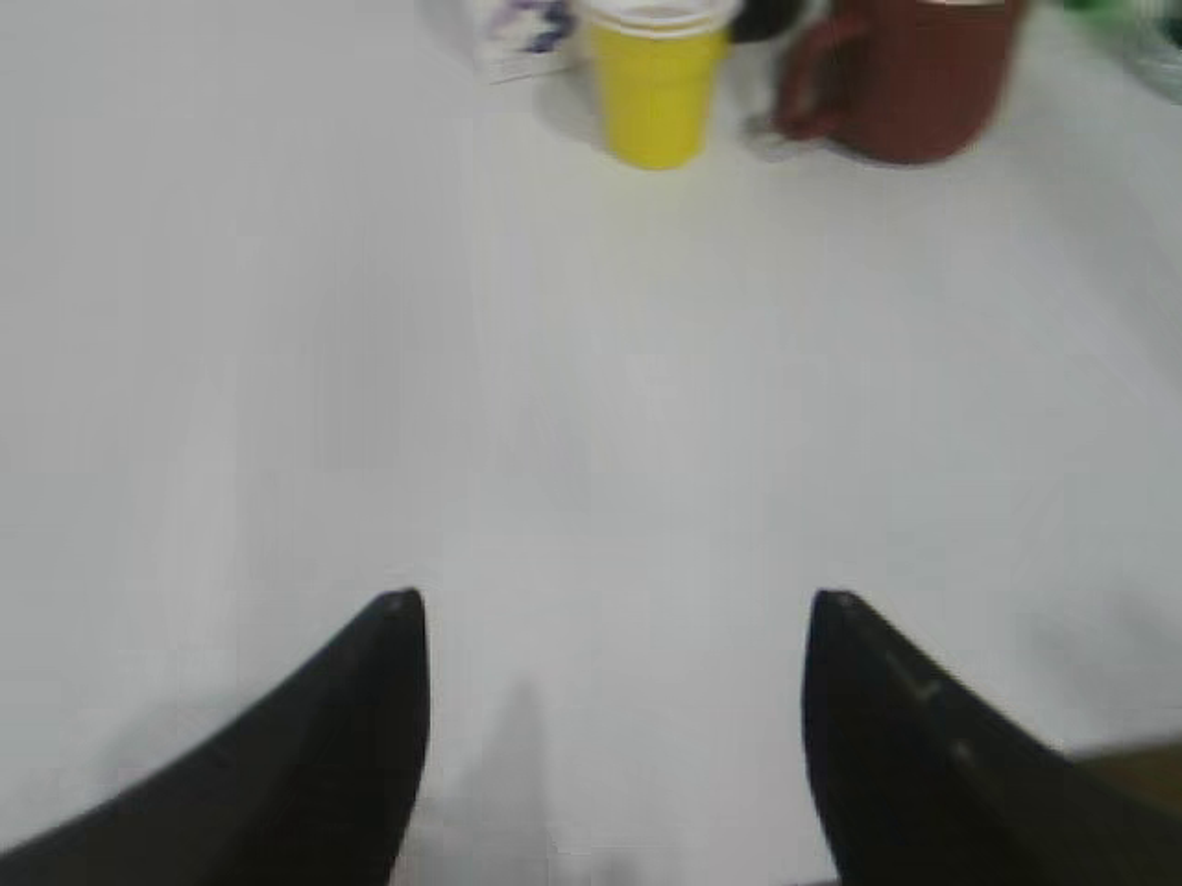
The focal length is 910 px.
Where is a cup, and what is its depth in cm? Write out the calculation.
Position in the image: (892, 78)
Opposite edges: (782, 82), (1003, 82)
Apparent span = 1003 - 782 = 221 px
Physical span ≈ 9.9 cm
Distance from the camera = focal length × physical span / apparent span = 910 × 9.9 / 221 = 40.8 cm
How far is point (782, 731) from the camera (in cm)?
27.4
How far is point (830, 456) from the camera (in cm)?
33.4
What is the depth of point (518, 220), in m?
0.413
